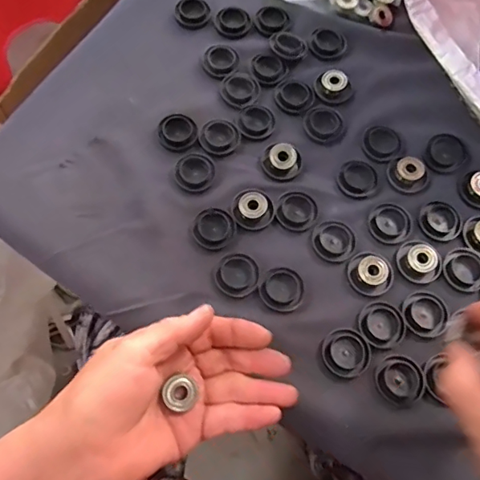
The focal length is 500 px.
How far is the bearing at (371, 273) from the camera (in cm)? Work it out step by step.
Endpoints: (356, 271), (390, 271)
True size ~ 2.5 cm
Size in pixels = 390 - 356 = 34 px
Depth = focal length * true size / size in pixels = 500 * 2.5 / 34 = 36.8 cm
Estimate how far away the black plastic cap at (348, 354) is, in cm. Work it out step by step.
Endpoints: (346, 329), (346, 379)
True size ~ 3.6 cm
Size in pixels = 379 - 329 = 50 px
Depth = focal length * true size / size in pixels = 500 * 3.6 / 50 = 36.0 cm
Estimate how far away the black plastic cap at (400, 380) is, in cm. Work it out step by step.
Endpoints: (399, 355), (400, 405)
True size ~ 3.5 cm
Size in pixels = sqrt((400 - 399)**2 + (405 - 355)**2) = 50 px
Depth = focal length * true size / size in pixels = 500 * 3.5 / 50 = 35.0 cm
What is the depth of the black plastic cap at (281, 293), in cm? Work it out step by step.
Endpoints: (282, 267), (282, 313)
True size ~ 3.3 cm
Size in pixels = 313 - 267 = 46 px
Depth = focal length * true size / size in pixels = 500 * 3.3 / 46 = 35.9 cm
